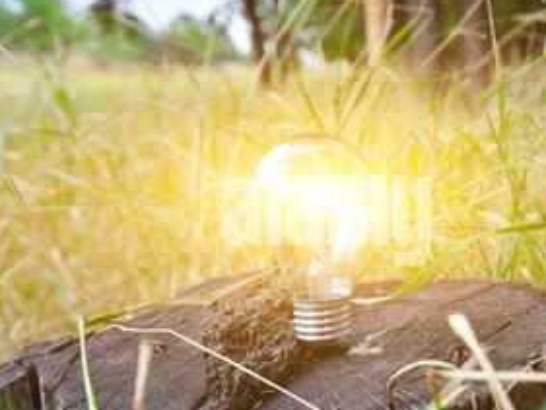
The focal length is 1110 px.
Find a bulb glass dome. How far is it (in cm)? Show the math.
Pixel: (317, 208)
Opposite edges: (302, 136), (337, 294)
Apparent span = sqrt((337 - 302)^2 + (294 - 136)^2) = 162 px
True span: about 8.3 cm
Distance = focal length * true span / apparent span = 1110 * 8.3 / 162 = 56.9 cm
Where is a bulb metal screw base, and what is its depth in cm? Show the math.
Pixel: (321, 319)
Opposite edges: (294, 300), (348, 339)
Apparent span = sqrt((348 - 294)^2 + (339 - 300)^2) = 67 px
True span: about 3.0 cm
Distance = focal length * true span / apparent span = 1110 * 3.0 / 67 = 49.7 cm
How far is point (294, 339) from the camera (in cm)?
50.0
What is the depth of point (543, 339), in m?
0.49
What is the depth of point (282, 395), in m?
0.47
